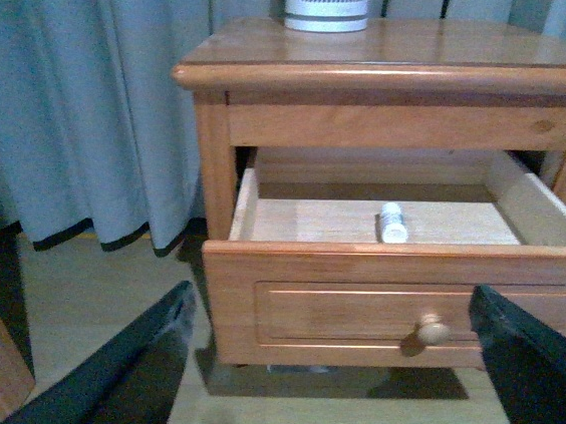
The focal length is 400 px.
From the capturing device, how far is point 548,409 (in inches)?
2.86

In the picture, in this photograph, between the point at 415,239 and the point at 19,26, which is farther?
the point at 19,26

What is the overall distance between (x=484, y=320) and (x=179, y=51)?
0.758 meters

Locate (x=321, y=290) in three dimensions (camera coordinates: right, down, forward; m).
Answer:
(0.032, 0.064, 0.324)

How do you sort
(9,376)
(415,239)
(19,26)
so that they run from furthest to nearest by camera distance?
1. (19,26)
2. (9,376)
3. (415,239)

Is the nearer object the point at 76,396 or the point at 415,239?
the point at 76,396

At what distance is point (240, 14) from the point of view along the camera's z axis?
0.695 m

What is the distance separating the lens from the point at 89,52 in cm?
71.8

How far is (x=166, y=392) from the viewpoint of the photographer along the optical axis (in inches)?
3.37

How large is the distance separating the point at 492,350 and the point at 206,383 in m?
0.647

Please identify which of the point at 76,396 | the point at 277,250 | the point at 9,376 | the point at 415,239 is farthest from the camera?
the point at 9,376

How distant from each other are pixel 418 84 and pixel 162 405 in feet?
1.261

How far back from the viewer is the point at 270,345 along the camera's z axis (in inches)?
14.19

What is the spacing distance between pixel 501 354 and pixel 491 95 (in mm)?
385

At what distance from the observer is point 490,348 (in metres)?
0.089

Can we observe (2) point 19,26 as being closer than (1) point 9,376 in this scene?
No

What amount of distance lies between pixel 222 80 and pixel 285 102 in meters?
0.068

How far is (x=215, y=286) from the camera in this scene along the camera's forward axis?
12.93 inches

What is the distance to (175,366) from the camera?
89 millimetres

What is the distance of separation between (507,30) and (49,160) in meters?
0.892

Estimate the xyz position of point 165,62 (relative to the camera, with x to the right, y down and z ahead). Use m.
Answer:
(-0.208, -0.264, 0.712)

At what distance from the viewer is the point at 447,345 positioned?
13.83 inches

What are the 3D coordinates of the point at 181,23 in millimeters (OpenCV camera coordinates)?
(-182, -337, 718)
